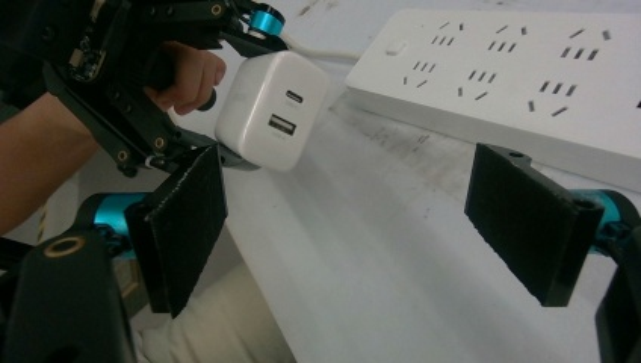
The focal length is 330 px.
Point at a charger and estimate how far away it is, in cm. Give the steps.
Position in the image: (272, 109)
Edge pixels: (248, 159), (296, 54)
Apparent size = sqrt((296 - 248)^2 + (159 - 54)^2) = 115 px
True size ≈ 4.8 cm
Depth = focal length * true size / apparent size = 330 * 4.8 / 115 = 13.8 cm
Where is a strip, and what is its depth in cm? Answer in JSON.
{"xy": [514, 76], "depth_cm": 19.3}
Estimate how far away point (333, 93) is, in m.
0.316
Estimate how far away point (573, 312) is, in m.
0.153
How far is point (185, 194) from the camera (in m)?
0.086
